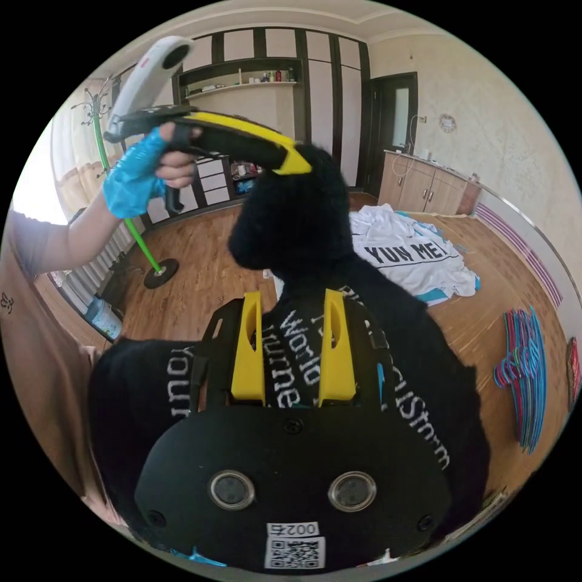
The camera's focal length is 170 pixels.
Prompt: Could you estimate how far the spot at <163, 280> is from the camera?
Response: About 1533 mm.

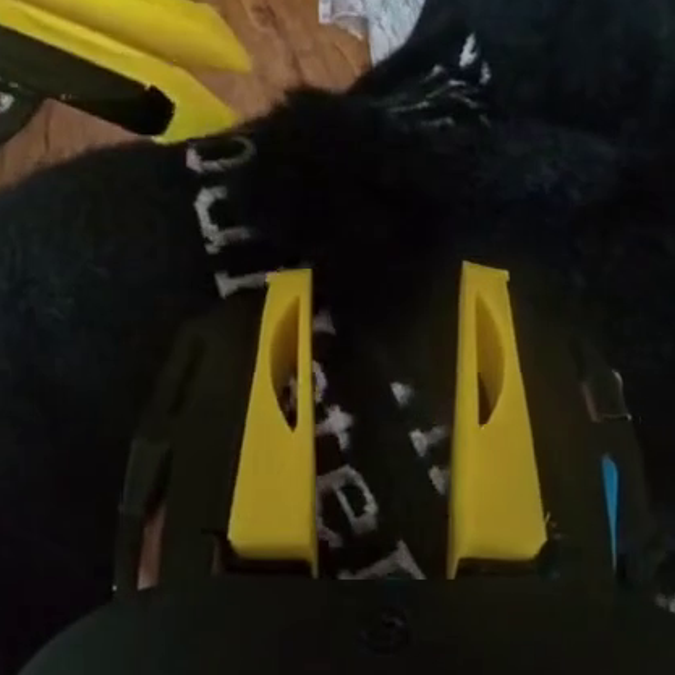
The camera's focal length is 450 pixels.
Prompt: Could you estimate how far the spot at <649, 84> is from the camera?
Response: About 244 mm.

